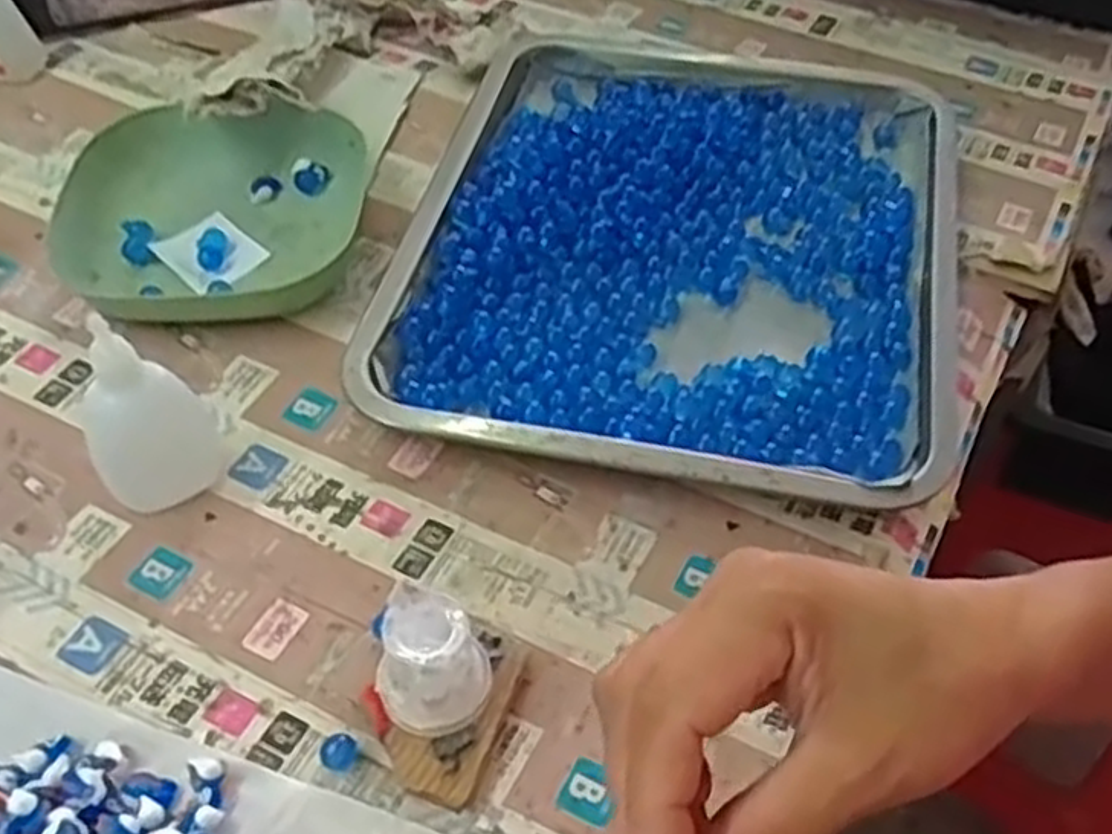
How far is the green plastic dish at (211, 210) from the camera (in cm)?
51.3
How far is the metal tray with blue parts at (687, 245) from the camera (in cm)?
53.0
